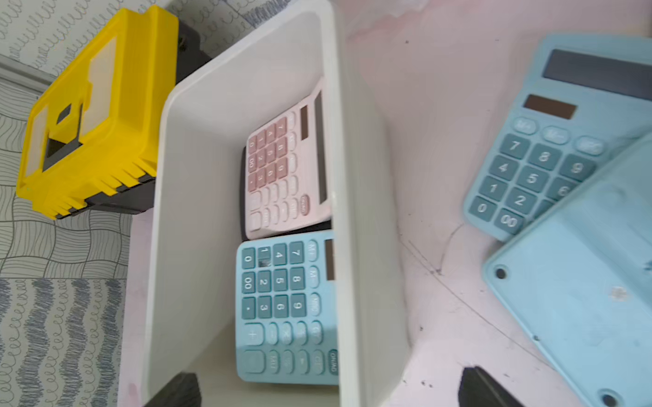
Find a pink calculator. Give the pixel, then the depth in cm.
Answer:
(288, 170), 30.8 cm

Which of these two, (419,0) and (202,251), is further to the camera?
(419,0)

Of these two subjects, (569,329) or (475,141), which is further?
(475,141)

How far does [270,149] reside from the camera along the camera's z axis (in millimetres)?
329

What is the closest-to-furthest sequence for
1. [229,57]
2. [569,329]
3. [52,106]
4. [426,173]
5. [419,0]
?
[569,329]
[229,57]
[426,173]
[419,0]
[52,106]

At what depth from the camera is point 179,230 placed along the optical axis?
30.3 cm

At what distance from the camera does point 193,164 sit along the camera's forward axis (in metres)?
0.328

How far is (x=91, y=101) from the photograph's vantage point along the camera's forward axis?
35.8 centimetres

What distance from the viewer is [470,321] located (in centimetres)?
26.3

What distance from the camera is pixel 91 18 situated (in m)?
0.477

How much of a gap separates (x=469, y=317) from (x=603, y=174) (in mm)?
138

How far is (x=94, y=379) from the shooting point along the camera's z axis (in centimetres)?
57.7

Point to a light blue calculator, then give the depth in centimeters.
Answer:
[285, 309], 27.2 centimeters

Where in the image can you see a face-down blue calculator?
[646,276]

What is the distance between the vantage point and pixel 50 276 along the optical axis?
1.813 feet

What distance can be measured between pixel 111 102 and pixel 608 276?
0.439m

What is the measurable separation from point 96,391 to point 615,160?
80.6 cm

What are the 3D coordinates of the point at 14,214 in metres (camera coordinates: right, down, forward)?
(-0.531, 0.018, 0.528)

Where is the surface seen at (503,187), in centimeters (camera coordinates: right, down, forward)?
(14.2, -1.2, 24.9)

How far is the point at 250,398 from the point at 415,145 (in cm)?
26.4
